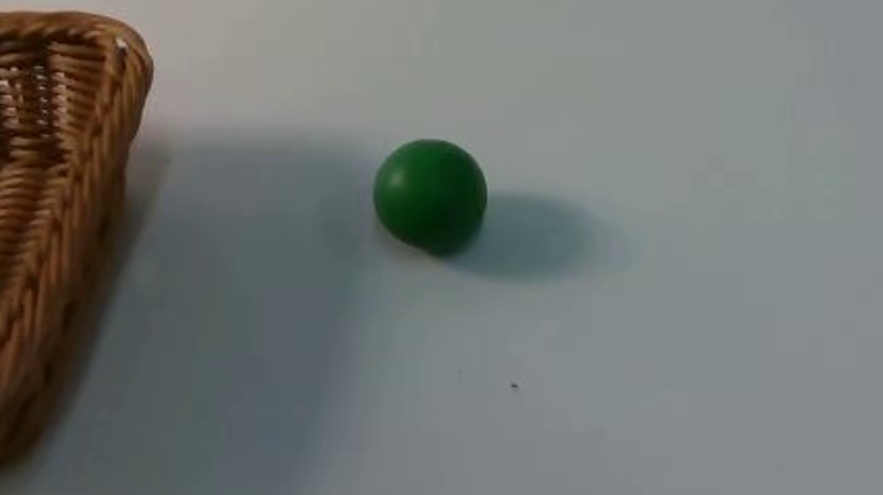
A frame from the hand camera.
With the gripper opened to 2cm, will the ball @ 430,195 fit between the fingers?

No

